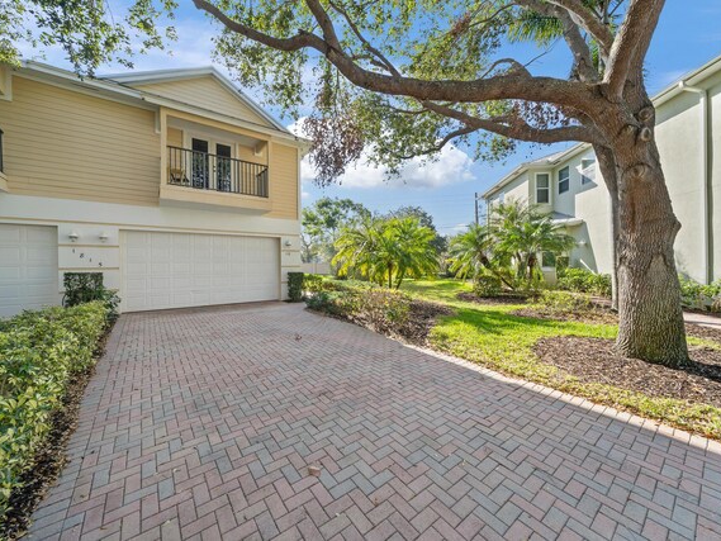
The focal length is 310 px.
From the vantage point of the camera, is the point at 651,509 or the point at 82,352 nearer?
the point at 651,509

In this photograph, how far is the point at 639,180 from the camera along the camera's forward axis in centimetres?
505

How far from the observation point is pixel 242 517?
2171 millimetres

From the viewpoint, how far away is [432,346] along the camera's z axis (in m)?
6.45

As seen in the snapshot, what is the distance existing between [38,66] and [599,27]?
12.6 m

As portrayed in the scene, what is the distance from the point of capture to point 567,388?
4430mm

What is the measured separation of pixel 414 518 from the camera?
88.4 inches

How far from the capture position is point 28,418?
222 cm

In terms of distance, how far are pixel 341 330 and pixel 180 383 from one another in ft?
13.4

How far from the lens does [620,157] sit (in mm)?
5135

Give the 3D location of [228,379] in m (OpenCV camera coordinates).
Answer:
(-1.98, 1.63, 4.53)

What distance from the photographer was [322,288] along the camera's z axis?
41.3ft

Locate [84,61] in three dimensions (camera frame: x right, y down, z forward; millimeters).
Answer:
(-5540, -4171, 5900)

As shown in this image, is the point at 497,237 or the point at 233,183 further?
the point at 497,237

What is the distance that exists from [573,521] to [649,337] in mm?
4264

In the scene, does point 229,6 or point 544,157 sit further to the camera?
point 544,157

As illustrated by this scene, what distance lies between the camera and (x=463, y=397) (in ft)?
13.7

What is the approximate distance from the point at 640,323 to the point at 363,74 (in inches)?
233

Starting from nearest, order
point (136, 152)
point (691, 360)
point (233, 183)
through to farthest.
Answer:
point (691, 360)
point (136, 152)
point (233, 183)

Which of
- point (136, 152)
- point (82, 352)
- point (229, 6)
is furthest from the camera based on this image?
point (136, 152)

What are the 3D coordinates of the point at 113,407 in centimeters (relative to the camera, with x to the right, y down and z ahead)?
(-304, 168, 364)

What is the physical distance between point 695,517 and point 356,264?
32.2ft

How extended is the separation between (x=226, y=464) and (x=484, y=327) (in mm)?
6735
